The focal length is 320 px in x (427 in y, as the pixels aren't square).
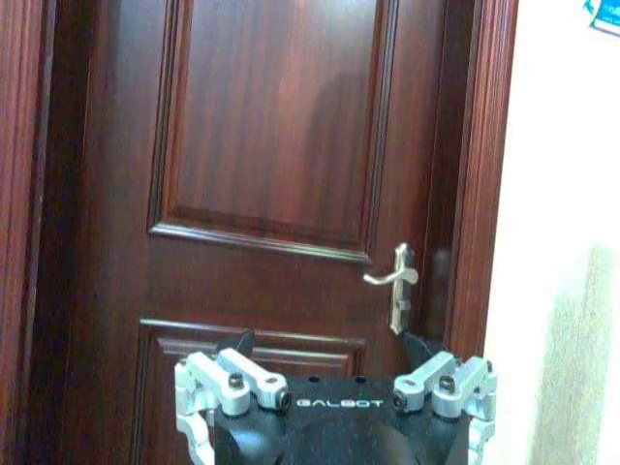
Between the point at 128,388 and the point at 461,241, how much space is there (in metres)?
0.603

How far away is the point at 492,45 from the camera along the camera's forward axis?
546mm

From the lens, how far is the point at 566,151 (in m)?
0.591

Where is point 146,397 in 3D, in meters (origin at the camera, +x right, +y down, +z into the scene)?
(-0.297, 0.218, 0.551)

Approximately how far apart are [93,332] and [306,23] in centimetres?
55.5

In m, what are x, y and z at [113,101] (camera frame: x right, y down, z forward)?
(-0.340, -0.164, 0.529)

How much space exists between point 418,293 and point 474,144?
0.225m

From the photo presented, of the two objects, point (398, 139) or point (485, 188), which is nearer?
point (485, 188)

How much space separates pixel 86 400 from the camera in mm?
531

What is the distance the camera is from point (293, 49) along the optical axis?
0.590 meters

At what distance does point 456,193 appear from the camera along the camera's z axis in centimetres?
55.9

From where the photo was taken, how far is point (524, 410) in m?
0.584

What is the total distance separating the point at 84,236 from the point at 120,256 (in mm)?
59

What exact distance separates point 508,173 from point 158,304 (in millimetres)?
645

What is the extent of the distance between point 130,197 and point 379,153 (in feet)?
1.486

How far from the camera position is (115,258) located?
0.534 meters

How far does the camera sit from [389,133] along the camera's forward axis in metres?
0.623

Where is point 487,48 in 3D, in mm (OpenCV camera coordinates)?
(294, -236, 547)

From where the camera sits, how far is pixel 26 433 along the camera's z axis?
443mm
